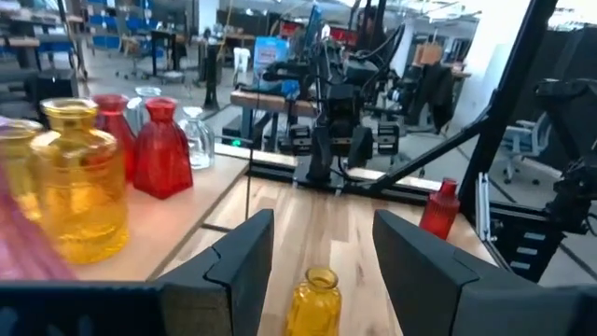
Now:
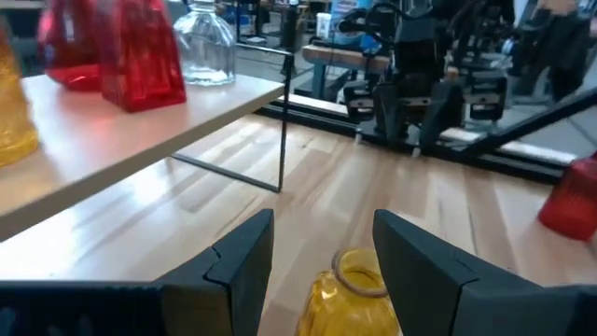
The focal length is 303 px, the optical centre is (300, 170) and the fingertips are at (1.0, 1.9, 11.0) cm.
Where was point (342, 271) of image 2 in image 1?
[311, 279]
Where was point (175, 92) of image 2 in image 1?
[188, 181]
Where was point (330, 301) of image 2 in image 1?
[306, 296]
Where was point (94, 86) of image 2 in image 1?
[128, 179]
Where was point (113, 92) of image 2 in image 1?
[145, 186]
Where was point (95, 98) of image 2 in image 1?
[130, 188]
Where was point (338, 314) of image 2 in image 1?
[310, 302]
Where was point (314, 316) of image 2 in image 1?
[298, 307]
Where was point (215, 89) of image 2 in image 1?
[204, 170]
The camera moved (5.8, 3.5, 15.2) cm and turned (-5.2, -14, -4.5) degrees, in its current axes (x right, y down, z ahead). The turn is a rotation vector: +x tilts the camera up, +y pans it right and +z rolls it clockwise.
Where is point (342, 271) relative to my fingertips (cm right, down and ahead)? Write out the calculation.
Match in image 1: (311, 279)
Lens distortion: small
Without the rotation = (311, 279) rotated by (5.2, 14, 4.5) degrees = (378, 255)
Parallax in x = 378 - 342 = 36 px
Pixels from centre = 378 - 300 = 78 px
Depth = (focal length * move right - pixels from centre * move ahead) / parallax = (303 * 5.8 - 78 * 15.2) / 36 = (1757.4 - 1185.6) / 36 = 571.8 / 36 = 15.9 cm
Right of the camera = (x - centre x) * depth / focal length = (342 - 300) * 15.9 / 303 = 2.2 cm
Down from the camera = (y - centre y) * depth / focal length = (271 - 170) * 15.9 / 303 = 5.3 cm
Offset = (right, down, depth) - fingertips = (2.2, 5.3, 15.9) - (1.0, 1.9, 11.0) = (1.2, 3.4, 4.9) cm
Would closing now pinch that exact spot? no
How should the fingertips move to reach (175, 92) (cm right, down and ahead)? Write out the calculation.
Match in image 1: (188, 181)
Lens distortion: small
Without the rotation = (188, 181) rotated by (5.2, 14, 4.5) degrees = (267, 148)
Parallax in x = 267 - 175 = 92 px
Pixels from centre = 267 - 300 = -33 px
Depth = (focal length * move right - pixels from centre * move ahead) / parallax = (303 * 5.8 - (-33) * 15.2) / 92 = (1757.4 - (-501.6)) / 92 = 2259 / 92 = 24.6 cm
Right of the camera = (x - centre x) * depth / focal length = (175 - 300) * 24.6 / 303 = -10.1 cm
Down from the camera = (y - centre y) * depth / focal length = (92 - 170) * 24.6 / 303 = -6.3 cm
Offset = (right, down, depth) - fingertips = (-10.1, -6.3, 24.6) - (1.0, 1.9, 11.0) = (-11.1, -8.2, 13.6) cm
Would closing now pinch that exact spot? no
